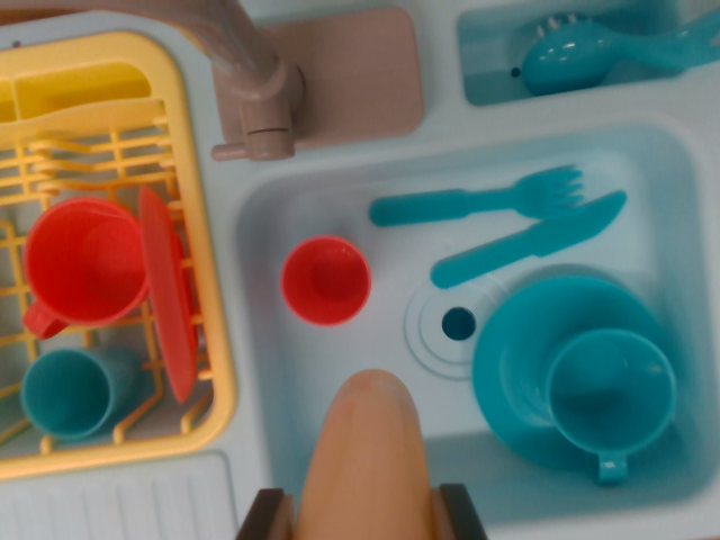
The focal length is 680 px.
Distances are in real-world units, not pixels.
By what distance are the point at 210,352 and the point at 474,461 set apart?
153 millimetres

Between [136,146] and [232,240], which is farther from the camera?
[136,146]

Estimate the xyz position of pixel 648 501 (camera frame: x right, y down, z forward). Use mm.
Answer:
(129, 102, 315)

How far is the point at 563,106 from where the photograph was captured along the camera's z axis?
0.290m

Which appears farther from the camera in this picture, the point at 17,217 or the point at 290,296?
the point at 17,217

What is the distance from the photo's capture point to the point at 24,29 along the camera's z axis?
30.0 cm

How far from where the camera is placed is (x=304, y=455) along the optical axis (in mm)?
356

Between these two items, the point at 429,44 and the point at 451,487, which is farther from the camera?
the point at 429,44

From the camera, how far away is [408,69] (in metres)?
0.278

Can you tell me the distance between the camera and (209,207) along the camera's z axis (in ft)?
0.977

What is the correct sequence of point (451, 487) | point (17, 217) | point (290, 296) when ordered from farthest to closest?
1. point (17, 217)
2. point (290, 296)
3. point (451, 487)

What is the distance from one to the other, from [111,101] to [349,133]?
0.102m

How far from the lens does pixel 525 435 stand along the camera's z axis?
35.5cm

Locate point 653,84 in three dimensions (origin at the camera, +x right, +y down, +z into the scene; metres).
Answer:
(0.119, -0.080, 0.287)

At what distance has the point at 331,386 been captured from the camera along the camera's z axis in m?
0.363

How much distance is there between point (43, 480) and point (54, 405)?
0.034m

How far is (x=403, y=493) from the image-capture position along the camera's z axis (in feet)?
0.419

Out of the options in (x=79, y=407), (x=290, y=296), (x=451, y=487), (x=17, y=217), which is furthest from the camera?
(x=17, y=217)

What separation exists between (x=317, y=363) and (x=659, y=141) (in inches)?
7.69

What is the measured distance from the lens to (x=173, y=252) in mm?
286

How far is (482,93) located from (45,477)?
0.267 metres

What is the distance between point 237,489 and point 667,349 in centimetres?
21.9

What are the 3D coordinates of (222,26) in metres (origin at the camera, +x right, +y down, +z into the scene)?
(-0.037, -0.066, 0.181)
